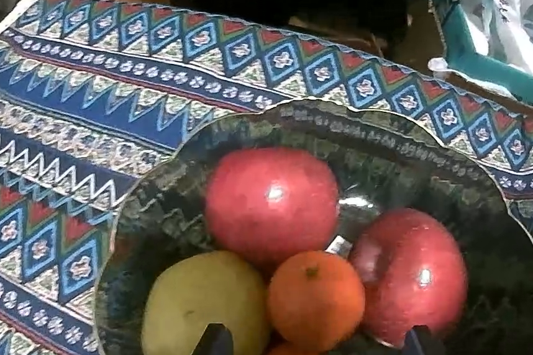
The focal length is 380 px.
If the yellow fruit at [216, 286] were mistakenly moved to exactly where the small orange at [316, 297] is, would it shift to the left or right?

right

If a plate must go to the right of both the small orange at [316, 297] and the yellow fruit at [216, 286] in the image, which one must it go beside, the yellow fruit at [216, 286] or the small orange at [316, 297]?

the small orange

